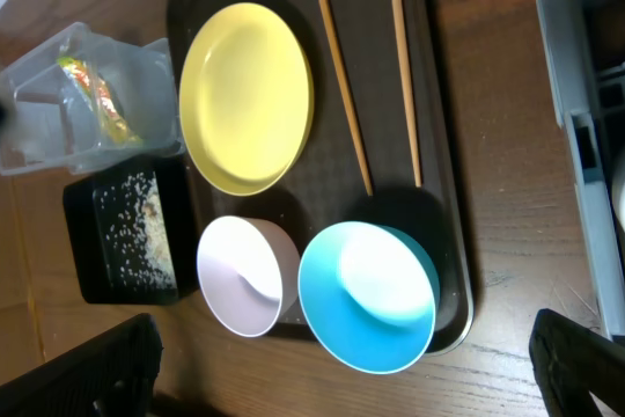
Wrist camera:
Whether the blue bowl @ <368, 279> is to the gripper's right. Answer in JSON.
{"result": true}
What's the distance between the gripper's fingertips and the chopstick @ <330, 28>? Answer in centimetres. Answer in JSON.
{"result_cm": 29.3}
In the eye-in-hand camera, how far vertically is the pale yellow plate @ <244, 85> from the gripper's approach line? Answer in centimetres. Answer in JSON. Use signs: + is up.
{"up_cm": 2.5}
